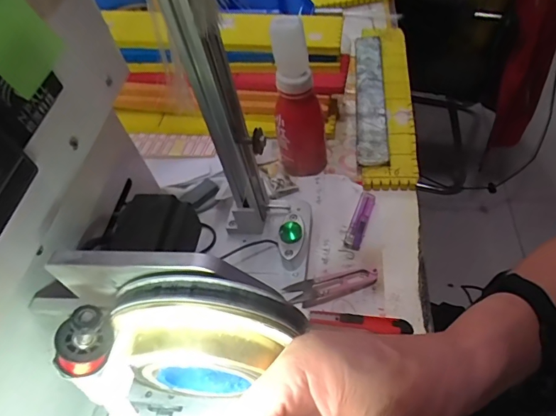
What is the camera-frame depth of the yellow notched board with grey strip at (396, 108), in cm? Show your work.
Edges: (390, 27), (390, 189)
True span parallel to the image plane ≈ 23.2 cm
Apparent span = 189 − 27 = 162 px
Focal length ≈ 430 px
Depth = focal length × true span ÷ apparent span = 430 × 23.2 ÷ 162 = 61.6 cm
